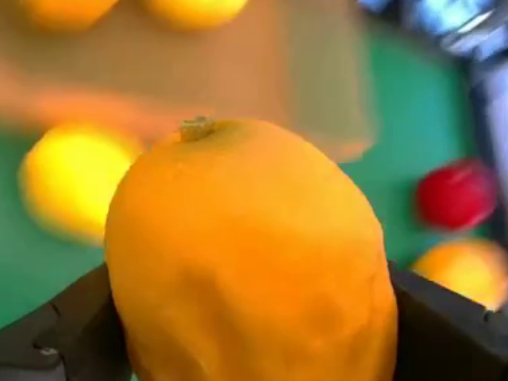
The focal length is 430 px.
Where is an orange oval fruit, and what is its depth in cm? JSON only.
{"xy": [254, 298], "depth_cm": 6.9}
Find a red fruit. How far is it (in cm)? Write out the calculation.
Position in the image: (456, 195)
Edges: (449, 164), (462, 229)
Size in the image = sqrt((462 - 449)^2 + (229 - 164)^2) = 66 px
Actual size ≈ 6.4 cm
Depth = focal length * actual size / size in the image = 430 * 6.4 / 66 = 41.7 cm
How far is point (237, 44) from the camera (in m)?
0.35
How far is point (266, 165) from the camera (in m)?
0.08
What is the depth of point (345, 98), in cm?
31.5
